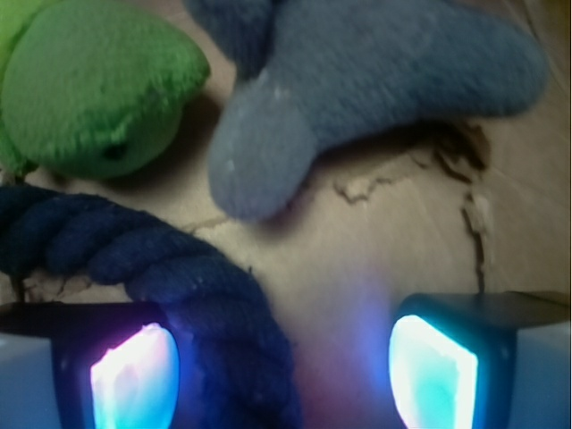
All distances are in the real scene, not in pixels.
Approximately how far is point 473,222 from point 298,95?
53mm

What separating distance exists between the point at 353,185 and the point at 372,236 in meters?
0.013

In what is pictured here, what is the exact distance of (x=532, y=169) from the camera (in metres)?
0.071

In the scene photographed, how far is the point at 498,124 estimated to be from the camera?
73 mm

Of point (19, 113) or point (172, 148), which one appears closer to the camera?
point (19, 113)

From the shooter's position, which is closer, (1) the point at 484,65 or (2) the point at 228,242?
(1) the point at 484,65

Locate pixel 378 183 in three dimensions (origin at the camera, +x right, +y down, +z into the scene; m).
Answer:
(0.026, -0.008, 0.071)

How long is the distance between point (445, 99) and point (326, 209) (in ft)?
0.107

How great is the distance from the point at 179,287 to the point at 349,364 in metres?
0.041

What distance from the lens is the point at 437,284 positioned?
0.067 m

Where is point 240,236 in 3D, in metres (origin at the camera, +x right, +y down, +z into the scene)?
(-0.007, 0.004, 0.069)

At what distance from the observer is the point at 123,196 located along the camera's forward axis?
7.1cm

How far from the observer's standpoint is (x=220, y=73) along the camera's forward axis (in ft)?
0.248

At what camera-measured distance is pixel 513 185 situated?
2.78 inches

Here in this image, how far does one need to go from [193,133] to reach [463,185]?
0.068m

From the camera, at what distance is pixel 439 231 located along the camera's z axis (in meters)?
0.069

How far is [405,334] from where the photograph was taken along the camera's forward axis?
0.207ft

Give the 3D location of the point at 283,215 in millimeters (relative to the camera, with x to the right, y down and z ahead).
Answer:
(3, -1, 70)

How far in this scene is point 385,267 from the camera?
0.067 metres
